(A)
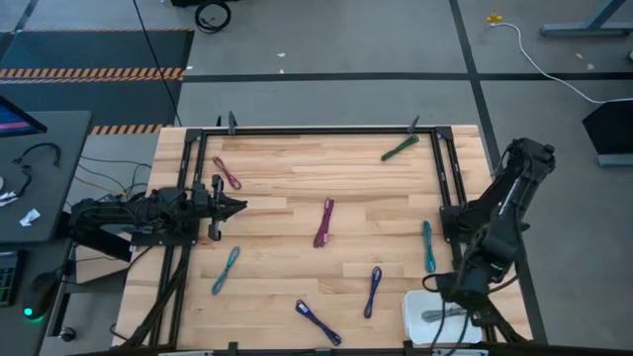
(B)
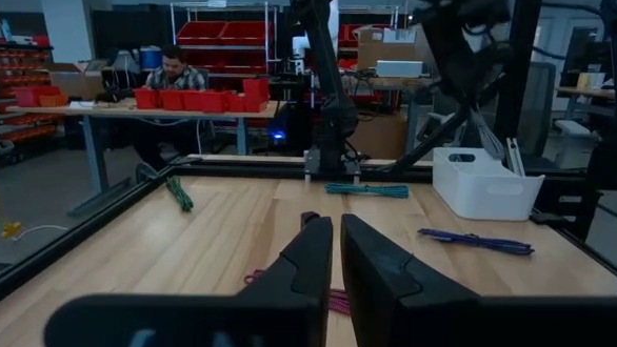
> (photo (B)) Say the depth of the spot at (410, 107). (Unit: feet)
8 feet.
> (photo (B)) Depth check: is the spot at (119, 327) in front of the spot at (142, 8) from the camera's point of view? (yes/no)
Yes.
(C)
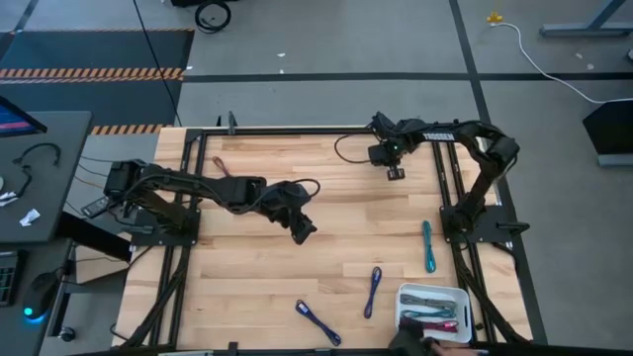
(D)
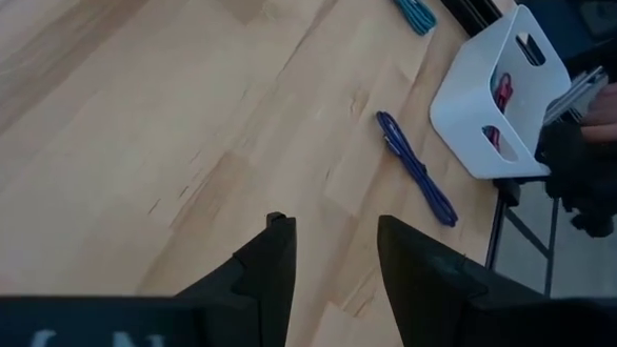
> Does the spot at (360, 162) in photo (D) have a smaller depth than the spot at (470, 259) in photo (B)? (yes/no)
Yes.
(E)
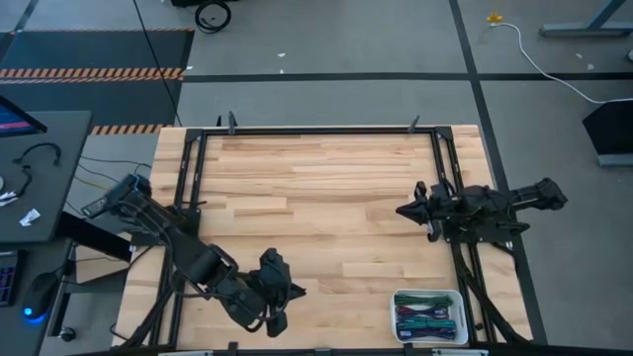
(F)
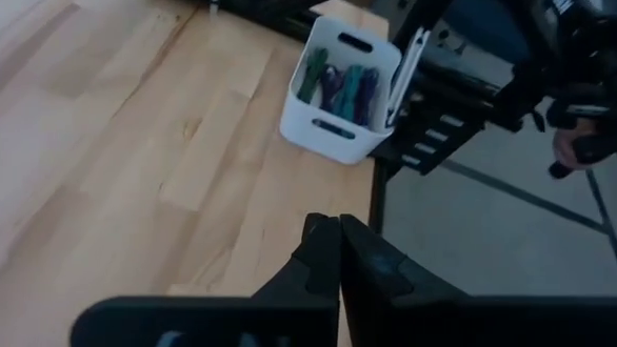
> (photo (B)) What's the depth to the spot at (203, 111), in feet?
8 feet.
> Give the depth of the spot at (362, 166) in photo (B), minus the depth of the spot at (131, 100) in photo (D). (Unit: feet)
2 feet.
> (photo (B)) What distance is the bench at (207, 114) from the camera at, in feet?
7 feet.
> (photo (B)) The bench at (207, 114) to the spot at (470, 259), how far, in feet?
7 feet.
